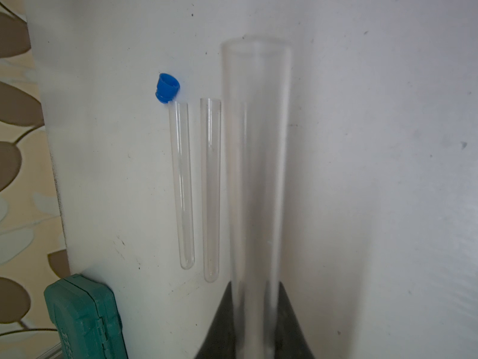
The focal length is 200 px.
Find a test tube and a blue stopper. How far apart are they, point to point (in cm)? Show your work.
Test tube: pixel (177, 108), depth: about 18.1 cm
Blue stopper: pixel (167, 86), depth: about 16.9 cm
Gap across the image: about 1.3 cm
Depth gap = 18.1 - 16.9 = 1.2 cm
Distance = sqrt(gap across the image^2 + depth gap^2) = sqrt(1.3^2 + 1.2^2) = 1.8 cm
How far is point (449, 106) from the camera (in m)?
0.088
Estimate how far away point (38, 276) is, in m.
0.441
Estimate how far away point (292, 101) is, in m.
0.124
